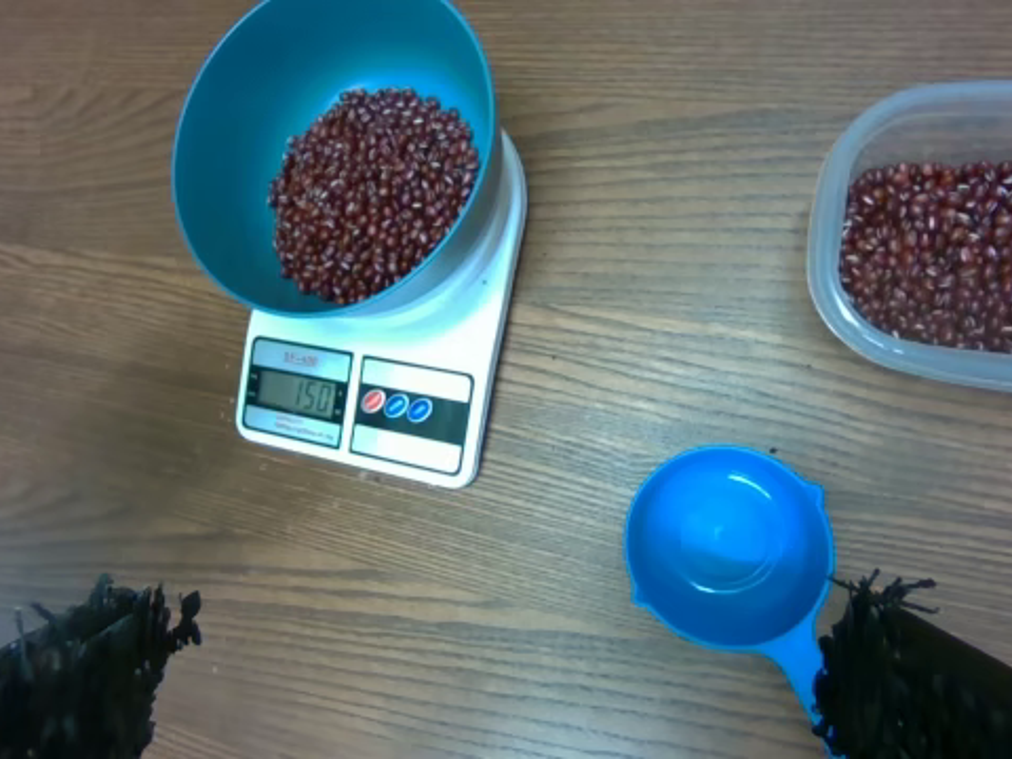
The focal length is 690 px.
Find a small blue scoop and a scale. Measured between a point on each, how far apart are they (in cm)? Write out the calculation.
Small blue scoop: at (730, 549), depth ≈ 31.7 cm
Scale: at (365, 386), depth ≈ 38.6 cm
Difference across the image ≈ 19.8 cm
Depth difference = 38.6 - 31.7 = 6.9 cm
Total distance = sqrt(difference across the image^2 + depth difference^2) = sqrt(19.8^2 + 6.9^2) = 21.0 cm
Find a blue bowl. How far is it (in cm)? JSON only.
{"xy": [308, 49], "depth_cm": 35.7}
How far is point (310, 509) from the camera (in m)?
0.407
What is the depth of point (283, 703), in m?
0.397
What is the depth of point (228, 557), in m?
0.419
